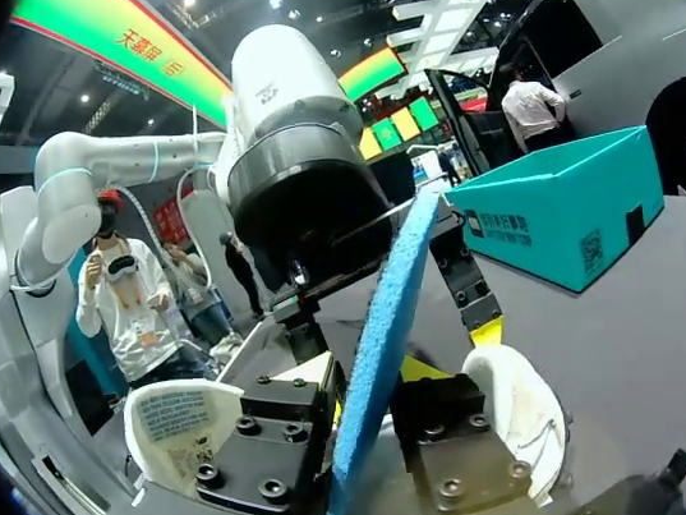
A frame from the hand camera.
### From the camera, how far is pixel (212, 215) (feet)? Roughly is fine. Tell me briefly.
The depth is 15 ft.

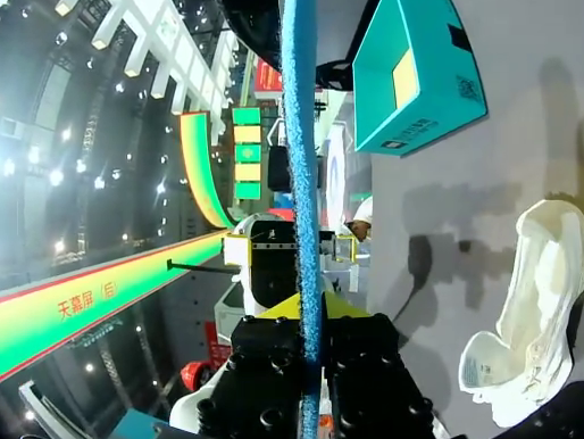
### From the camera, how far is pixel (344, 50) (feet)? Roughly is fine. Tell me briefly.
The depth is 8 ft.

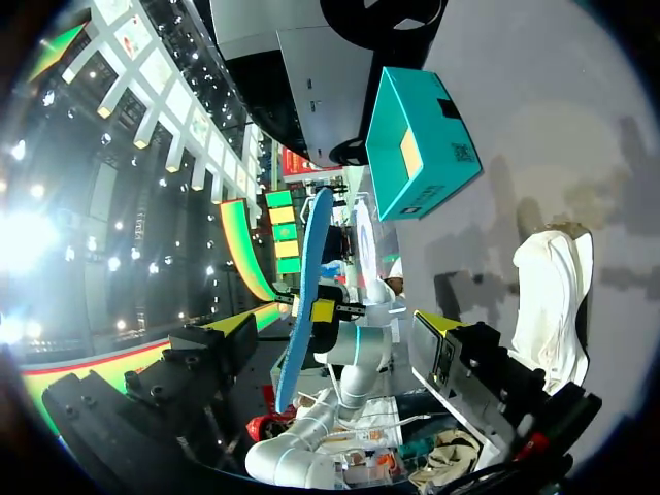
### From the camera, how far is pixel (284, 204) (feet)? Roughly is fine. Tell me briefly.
The depth is 24 ft.

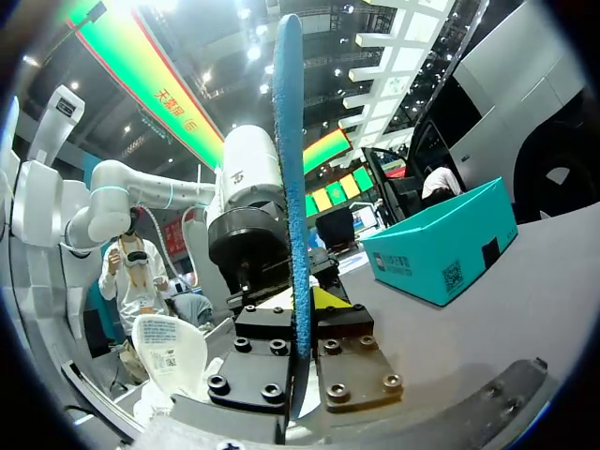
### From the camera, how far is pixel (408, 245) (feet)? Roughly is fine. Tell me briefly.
The depth is 1 ft.

